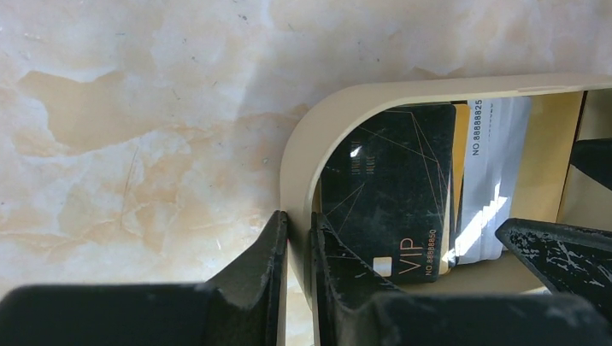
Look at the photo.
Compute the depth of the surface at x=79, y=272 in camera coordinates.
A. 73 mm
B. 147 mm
B
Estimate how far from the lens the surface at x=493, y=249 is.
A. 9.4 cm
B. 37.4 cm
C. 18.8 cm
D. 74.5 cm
C
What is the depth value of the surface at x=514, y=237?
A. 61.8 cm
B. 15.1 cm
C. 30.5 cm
B
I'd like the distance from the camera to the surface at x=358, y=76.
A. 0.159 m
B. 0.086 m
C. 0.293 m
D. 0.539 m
A
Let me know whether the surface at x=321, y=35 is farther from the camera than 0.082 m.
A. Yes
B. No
A
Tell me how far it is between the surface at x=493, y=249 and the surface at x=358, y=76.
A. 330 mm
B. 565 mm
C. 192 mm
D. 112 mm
D
